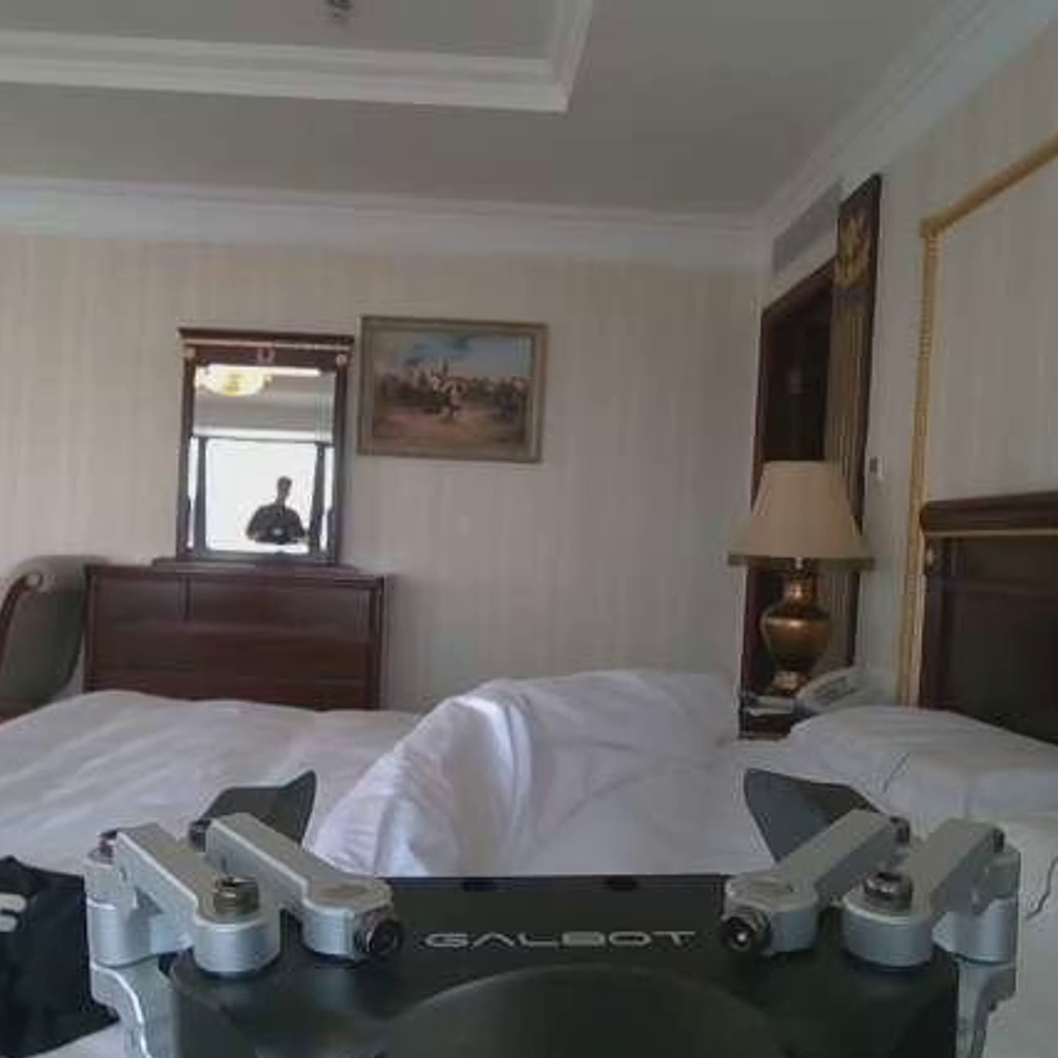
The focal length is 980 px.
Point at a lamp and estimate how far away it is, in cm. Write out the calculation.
Pixel: (801, 524)
Endpoints: (770, 462), (826, 644)
Size in the image = sqrt((826 - 770)**2 + (644 - 462)**2) = 190 px
Actual size ~ 58.0 cm
Distance = focal length * actual size / size in the image = 980 * 58.0 / 190 = 299.2 cm
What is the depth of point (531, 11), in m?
2.895
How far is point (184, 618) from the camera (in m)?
3.773
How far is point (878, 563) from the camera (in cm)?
295.9
